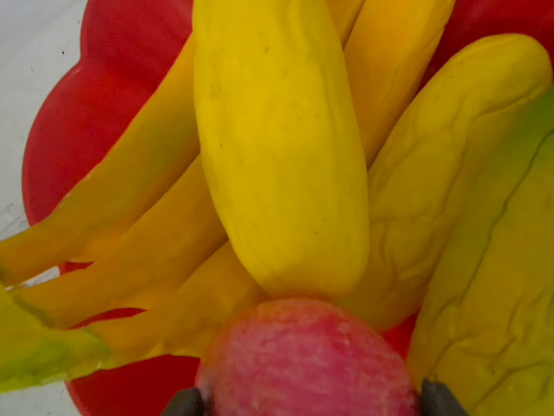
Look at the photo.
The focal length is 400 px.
Do you think point (x=69, y=413) or point (x=24, y=373) is closer to the camera?
=> point (x=24, y=373)
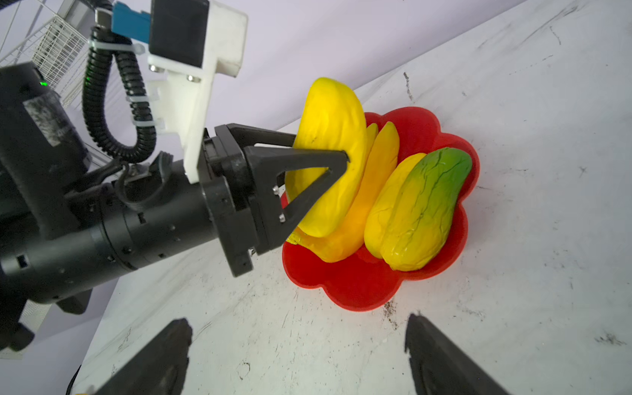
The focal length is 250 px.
Do you think the worn grey sticker at (x=49, y=119) or the fruit bowl at (x=360, y=295) is closer to the camera?
=> the worn grey sticker
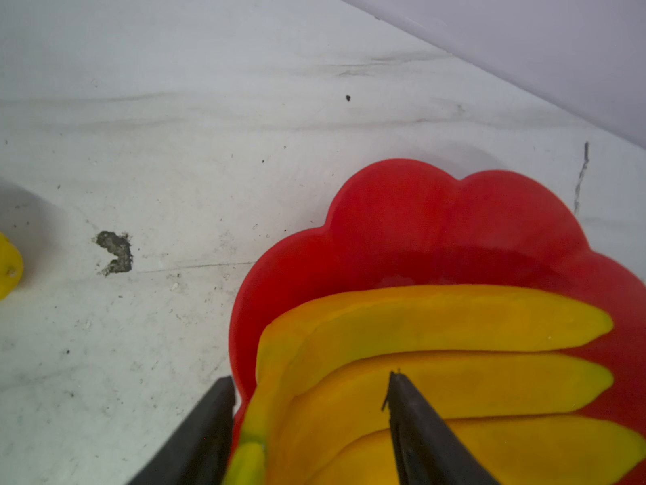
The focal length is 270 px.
Do you think point (x=214, y=404) or the red bowl at (x=429, y=219) is closer to the camera?
=> point (x=214, y=404)
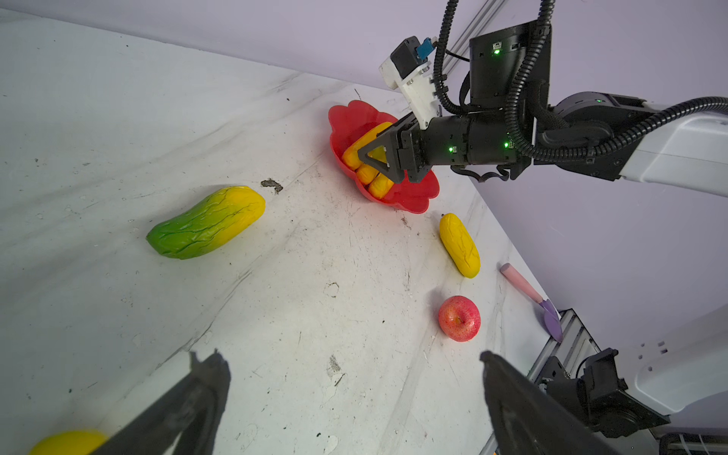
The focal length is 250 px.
Do you think point (x=350, y=97) or the tabletop at (x=315, y=275) is closer to the camera?
=> the tabletop at (x=315, y=275)
